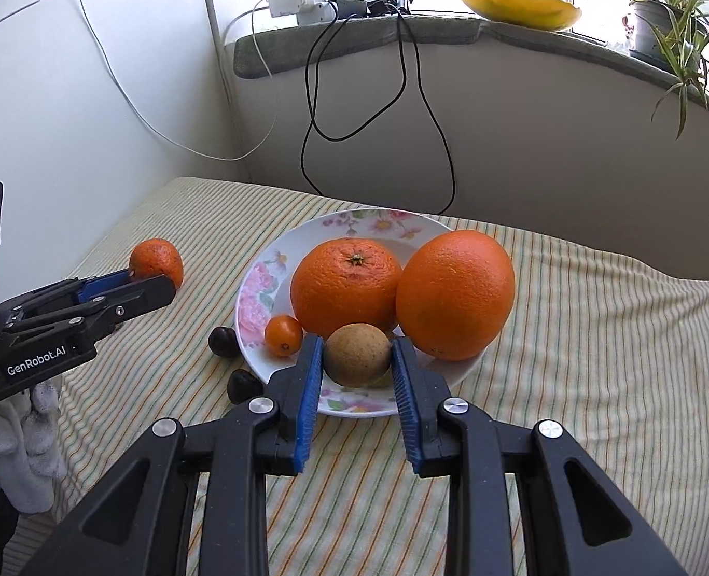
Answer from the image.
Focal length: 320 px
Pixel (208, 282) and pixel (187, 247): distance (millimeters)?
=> 73
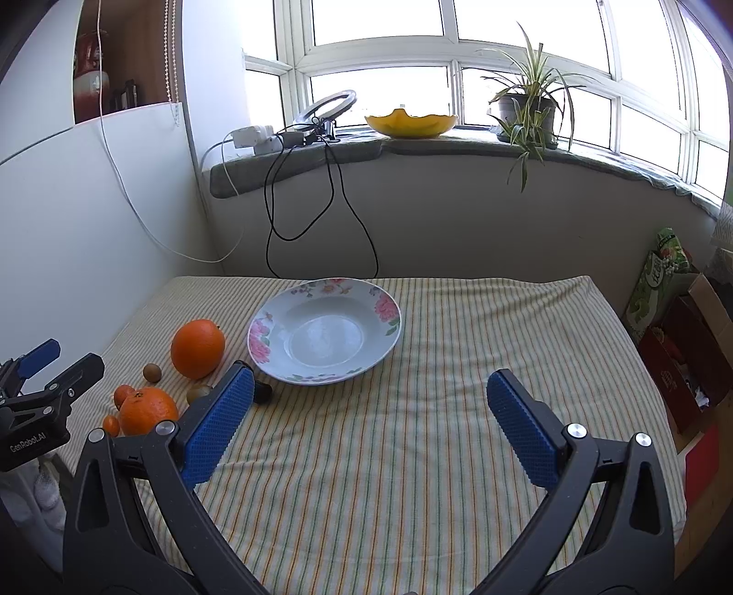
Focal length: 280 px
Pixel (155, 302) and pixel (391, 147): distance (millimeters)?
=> 539
